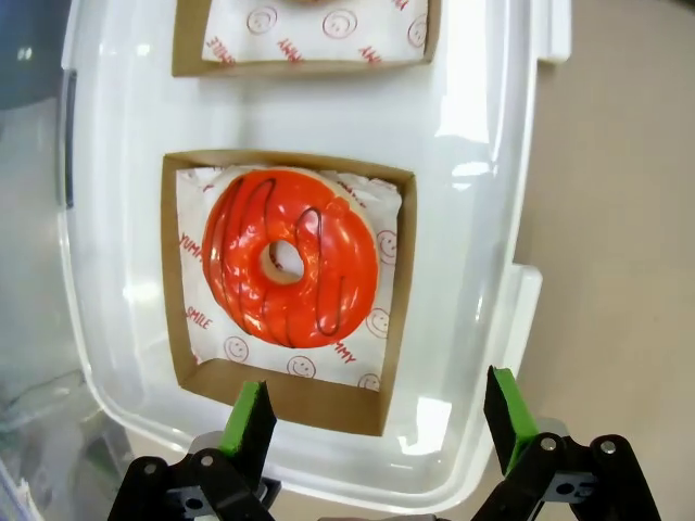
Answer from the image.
- the spot at (113, 329) camera range: 27.1 cm
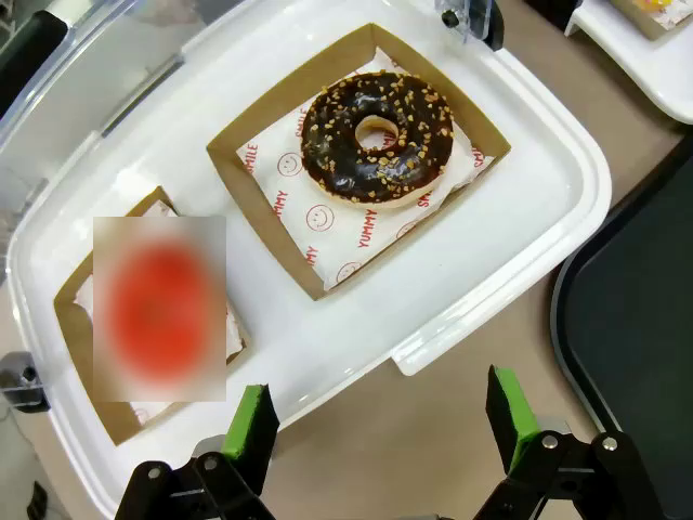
- the spot at (480, 33) camera range: 20.1 cm
